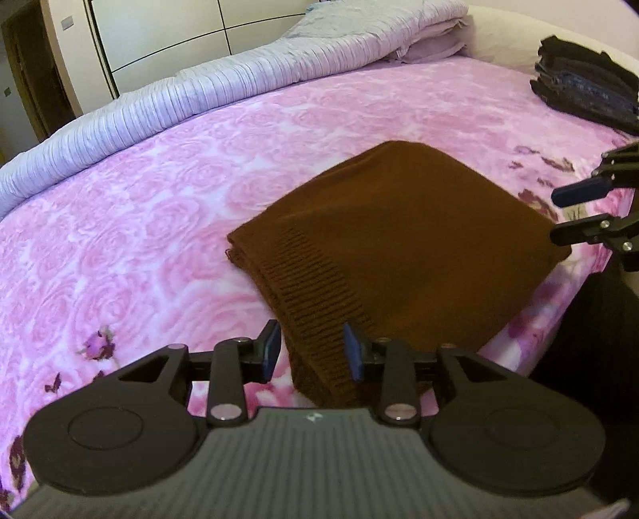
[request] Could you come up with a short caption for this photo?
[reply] Folding laundry on a floral bed
[request] What's the distance from my viewpoint to the point at 194,324? Measure in centimeters. Round it. Number only.
[reply] 22
[request] What's the distance from my viewpoint to the bed near 160,224? Measure in centimeters. Round it. Number only.
[reply] 36
[request] Estimate how far from the lens the point at 369,49 is. Measure in centimeters. Round it. Number only.
[reply] 79
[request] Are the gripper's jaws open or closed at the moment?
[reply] They are open
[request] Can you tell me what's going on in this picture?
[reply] A black gripper with two fingers reaches toward a folded brown knitted garment lying on a bed with pink rose-patterned bedding, with a quilt and a stack of dark folded clothes farther back.
[request] What's the distance to the point at 282,464 from the camera position? Measure in centimeters. Round it. Number only.
[reply] 4
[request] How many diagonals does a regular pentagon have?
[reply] A regular pentagon has five diagonals.
